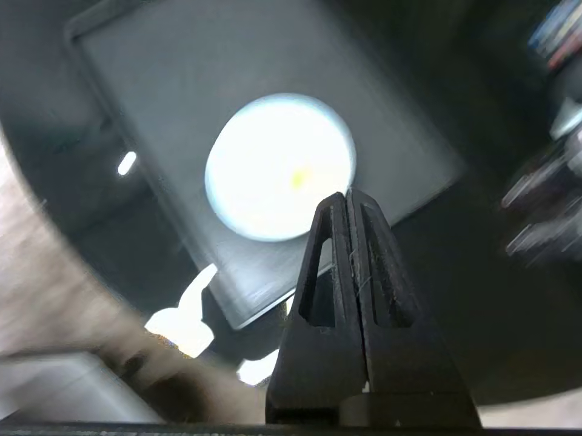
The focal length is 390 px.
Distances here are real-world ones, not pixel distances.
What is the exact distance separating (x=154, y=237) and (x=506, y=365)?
34.7cm

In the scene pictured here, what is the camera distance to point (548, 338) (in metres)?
0.35

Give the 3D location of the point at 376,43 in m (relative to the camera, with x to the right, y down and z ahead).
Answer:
(0.095, -0.194, 0.431)

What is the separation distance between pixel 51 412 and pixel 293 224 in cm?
44.2

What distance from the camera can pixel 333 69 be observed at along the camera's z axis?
1.370ft

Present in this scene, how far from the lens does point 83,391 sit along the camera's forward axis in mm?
545

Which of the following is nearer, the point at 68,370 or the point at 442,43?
the point at 442,43

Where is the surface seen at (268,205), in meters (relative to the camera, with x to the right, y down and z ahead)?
(-0.021, -0.012, 0.379)

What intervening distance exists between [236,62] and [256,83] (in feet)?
0.11

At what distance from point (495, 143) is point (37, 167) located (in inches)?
18.43

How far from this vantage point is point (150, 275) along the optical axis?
0.37 meters

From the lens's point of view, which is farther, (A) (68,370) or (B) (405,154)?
(A) (68,370)

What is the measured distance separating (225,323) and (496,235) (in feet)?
0.90

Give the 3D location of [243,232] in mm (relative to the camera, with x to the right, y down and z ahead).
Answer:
(-45, 14, 374)

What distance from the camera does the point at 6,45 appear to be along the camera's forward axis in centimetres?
44.4

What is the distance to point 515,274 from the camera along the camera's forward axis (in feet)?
1.19

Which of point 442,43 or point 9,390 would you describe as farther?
point 9,390

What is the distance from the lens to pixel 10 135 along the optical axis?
1.366ft

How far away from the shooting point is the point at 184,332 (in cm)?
35.8

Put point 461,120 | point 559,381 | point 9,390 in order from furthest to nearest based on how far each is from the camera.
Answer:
point 9,390 > point 461,120 > point 559,381

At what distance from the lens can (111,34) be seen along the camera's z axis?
1.439ft

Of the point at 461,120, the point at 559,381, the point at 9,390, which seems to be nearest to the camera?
the point at 559,381

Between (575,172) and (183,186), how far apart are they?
0.40 meters
